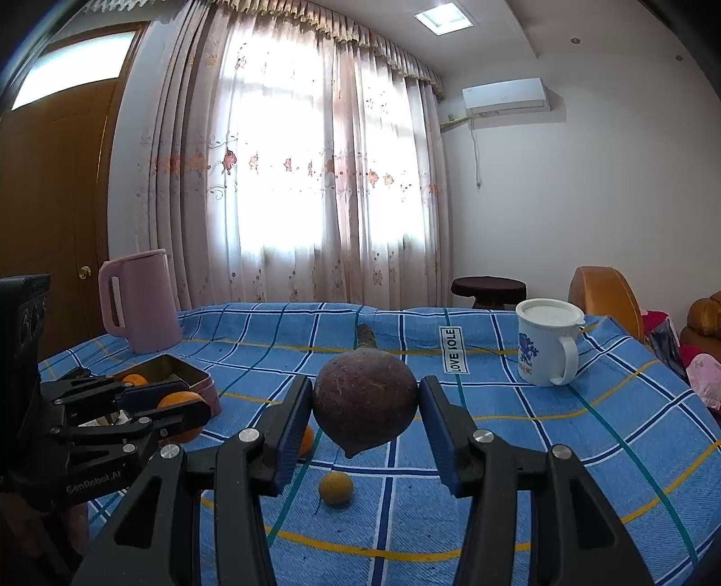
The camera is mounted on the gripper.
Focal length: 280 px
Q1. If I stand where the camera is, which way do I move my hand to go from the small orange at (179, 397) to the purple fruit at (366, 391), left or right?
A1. Right.

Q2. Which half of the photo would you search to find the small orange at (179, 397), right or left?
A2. Left.

